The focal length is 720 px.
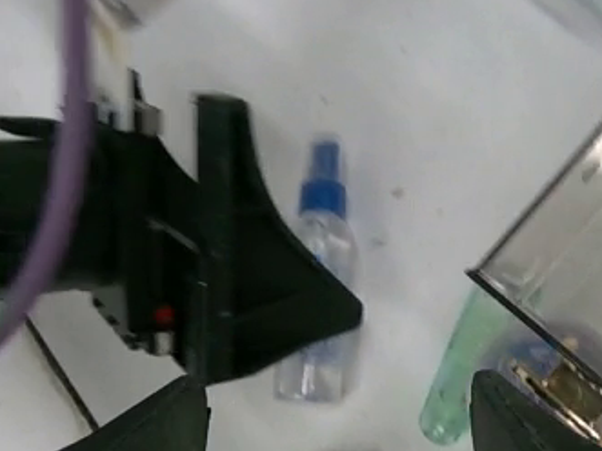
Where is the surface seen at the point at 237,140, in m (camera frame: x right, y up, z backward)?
(-0.020, 0.027, -0.241)

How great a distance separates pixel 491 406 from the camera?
121 millimetres

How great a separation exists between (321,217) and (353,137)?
2.19 inches

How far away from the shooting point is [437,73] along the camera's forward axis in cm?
36.8

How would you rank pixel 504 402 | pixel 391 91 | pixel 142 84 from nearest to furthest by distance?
pixel 504 402, pixel 391 91, pixel 142 84

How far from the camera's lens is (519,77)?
0.347 m

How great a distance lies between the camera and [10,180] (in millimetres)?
240

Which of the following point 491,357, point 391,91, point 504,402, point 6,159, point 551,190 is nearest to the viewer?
point 504,402

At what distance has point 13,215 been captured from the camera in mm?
238

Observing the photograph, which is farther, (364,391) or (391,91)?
(391,91)

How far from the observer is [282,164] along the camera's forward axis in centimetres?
39.4

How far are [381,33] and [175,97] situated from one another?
130 millimetres

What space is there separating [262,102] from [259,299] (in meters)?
0.169

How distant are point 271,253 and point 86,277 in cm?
6.6

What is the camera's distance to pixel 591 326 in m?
0.300

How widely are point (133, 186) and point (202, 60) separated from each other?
0.205 m

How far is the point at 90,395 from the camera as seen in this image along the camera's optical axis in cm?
40.9

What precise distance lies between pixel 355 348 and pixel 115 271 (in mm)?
131

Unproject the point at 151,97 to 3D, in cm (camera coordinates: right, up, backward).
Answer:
(-8.8, 7.6, -44.9)

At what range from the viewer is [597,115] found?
0.325 metres

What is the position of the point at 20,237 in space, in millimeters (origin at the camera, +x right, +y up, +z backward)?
(-89, -4, -238)

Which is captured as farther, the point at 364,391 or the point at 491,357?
the point at 364,391

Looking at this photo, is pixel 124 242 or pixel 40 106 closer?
pixel 124 242
